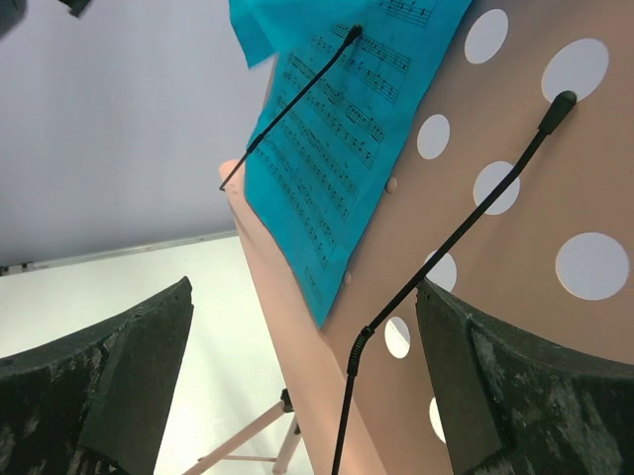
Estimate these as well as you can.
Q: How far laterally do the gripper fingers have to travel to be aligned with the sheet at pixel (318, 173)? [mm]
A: It comes to 6 mm right.
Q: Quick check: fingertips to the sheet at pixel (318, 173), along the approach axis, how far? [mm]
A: Around 127 mm to go.
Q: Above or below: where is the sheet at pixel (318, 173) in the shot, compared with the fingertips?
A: In the shot, the sheet at pixel (318, 173) is above the fingertips.
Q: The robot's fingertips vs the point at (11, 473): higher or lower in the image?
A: The robot's fingertips are higher in the image.
